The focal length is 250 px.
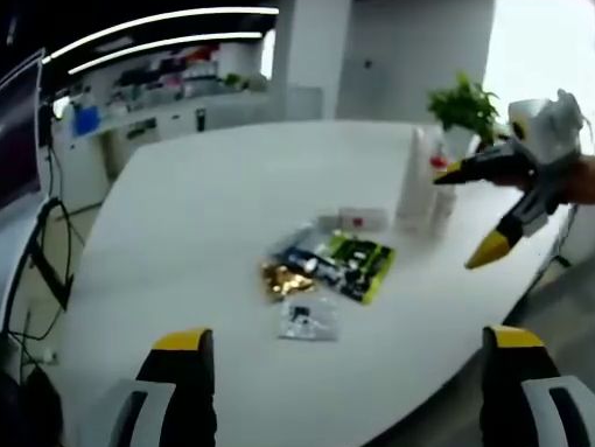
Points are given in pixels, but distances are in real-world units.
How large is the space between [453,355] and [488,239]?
136 millimetres

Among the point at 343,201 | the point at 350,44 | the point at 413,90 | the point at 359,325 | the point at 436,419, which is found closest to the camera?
the point at 436,419

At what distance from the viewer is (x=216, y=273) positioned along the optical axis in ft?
1.061

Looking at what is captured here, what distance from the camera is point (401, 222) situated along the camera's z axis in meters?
0.390

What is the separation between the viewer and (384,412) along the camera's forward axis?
167 mm

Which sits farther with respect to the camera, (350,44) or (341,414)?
(350,44)

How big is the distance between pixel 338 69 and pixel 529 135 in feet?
9.843

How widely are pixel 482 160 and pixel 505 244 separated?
0.122m

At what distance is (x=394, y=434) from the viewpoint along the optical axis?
0.480 feet

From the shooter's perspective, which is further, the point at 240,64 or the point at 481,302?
the point at 240,64

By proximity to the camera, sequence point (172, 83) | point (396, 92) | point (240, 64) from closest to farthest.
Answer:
point (396, 92) < point (172, 83) < point (240, 64)

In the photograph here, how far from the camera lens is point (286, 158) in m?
0.706

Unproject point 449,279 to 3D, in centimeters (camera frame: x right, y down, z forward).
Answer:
(21.8, 8.3, 30.4)

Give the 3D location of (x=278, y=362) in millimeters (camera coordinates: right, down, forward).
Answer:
(-24, 137, 220)

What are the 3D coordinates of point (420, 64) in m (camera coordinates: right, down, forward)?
(1.305, -1.826, 2.131)

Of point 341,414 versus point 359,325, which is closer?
point 341,414

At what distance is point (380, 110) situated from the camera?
2.864 metres

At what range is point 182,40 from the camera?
343.3 cm

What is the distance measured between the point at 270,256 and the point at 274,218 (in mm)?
99

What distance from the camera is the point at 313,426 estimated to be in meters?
0.163

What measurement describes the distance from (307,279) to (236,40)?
5.478m

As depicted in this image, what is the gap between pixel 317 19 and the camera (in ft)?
6.736

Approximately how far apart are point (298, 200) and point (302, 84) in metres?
2.539
